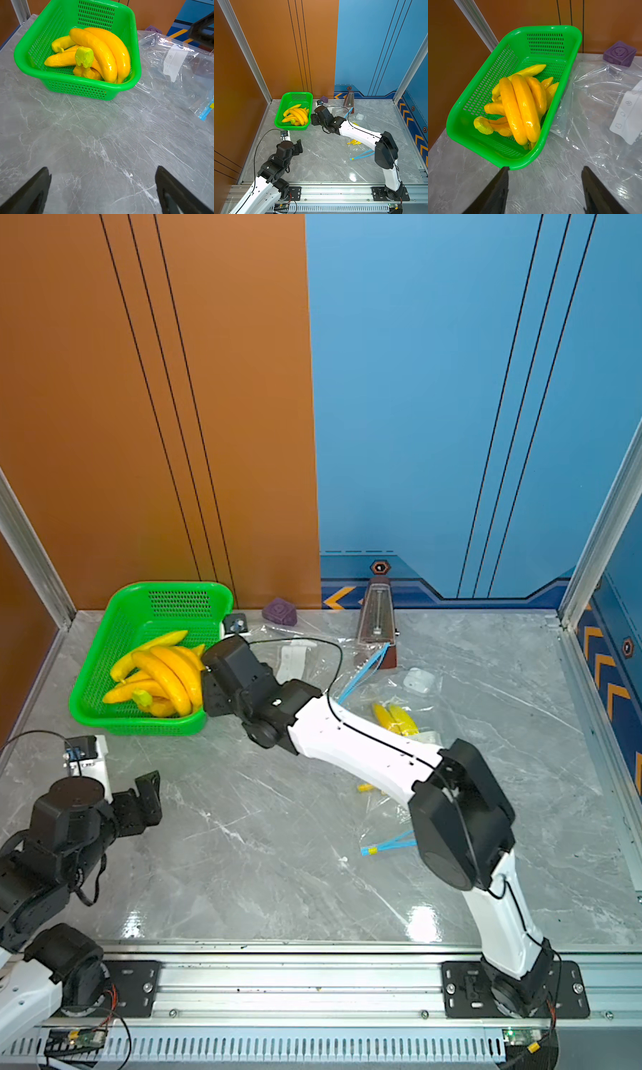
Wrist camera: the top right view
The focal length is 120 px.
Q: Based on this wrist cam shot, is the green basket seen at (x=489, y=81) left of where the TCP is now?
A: yes
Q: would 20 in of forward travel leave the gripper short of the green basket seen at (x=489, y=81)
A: no
